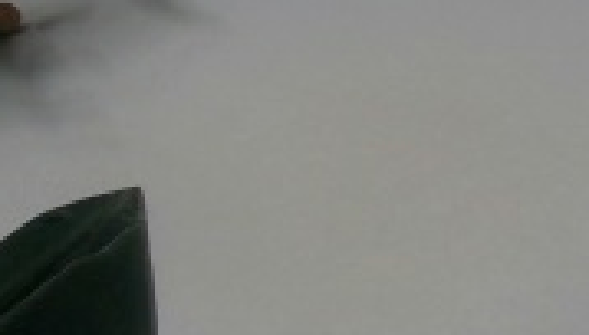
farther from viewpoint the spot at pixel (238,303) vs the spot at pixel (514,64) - The spot at pixel (514,64).
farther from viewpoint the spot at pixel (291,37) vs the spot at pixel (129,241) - The spot at pixel (291,37).
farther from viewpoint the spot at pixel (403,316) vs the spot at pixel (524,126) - The spot at pixel (524,126).
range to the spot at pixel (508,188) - 22.3 cm.
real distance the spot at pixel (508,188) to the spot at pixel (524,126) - 3.7 cm.
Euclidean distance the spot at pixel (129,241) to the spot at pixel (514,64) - 24.1 cm.
